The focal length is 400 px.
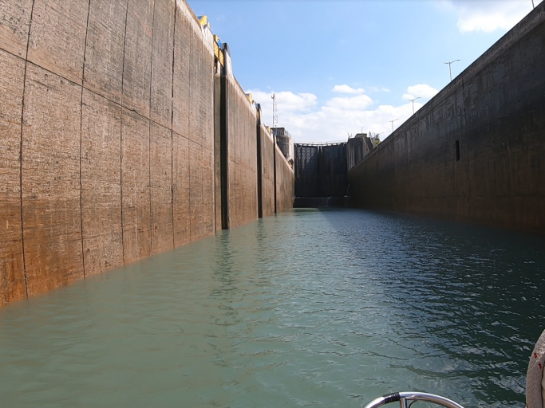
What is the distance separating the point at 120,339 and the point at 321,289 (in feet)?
8.81

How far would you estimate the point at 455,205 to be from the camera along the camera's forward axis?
15.3 m

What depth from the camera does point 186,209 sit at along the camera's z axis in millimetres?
10234

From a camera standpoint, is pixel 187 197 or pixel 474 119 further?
pixel 474 119

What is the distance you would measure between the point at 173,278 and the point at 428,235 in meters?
7.92

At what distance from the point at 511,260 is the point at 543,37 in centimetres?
600

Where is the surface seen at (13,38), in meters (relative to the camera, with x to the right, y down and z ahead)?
(-2.88, -1.84, 4.41)

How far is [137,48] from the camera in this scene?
301 inches

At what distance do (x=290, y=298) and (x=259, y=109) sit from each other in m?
21.5

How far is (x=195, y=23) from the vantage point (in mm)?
11734

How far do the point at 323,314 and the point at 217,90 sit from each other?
1206 centimetres

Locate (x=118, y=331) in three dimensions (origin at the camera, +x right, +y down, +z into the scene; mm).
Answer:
(-1419, 1172, 3668)

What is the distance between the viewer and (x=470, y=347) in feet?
10.7

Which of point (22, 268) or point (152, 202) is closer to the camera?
point (22, 268)

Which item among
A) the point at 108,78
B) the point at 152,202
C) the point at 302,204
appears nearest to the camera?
the point at 108,78

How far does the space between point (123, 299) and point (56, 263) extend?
1161mm

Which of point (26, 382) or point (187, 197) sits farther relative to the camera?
point (187, 197)

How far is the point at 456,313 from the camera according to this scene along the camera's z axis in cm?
415

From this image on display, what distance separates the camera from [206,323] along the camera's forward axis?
3900 mm

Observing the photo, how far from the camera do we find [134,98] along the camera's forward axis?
24.5ft

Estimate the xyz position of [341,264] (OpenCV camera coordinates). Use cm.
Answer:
(123, 110, 715)

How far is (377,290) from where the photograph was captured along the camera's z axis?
520 cm

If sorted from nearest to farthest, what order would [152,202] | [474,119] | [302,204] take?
1. [152,202]
2. [474,119]
3. [302,204]
